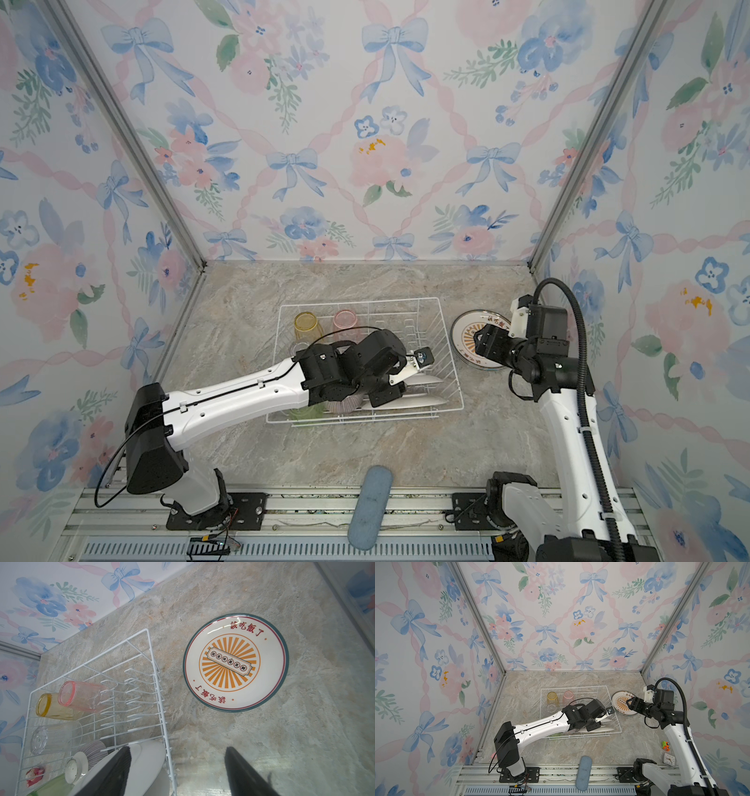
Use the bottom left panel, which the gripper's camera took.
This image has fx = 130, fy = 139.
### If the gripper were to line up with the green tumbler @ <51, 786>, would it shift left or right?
Left

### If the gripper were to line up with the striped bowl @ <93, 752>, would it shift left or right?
Left

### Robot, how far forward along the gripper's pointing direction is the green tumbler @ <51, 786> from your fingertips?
Approx. 11 cm

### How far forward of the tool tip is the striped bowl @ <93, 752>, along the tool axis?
Approx. 16 cm

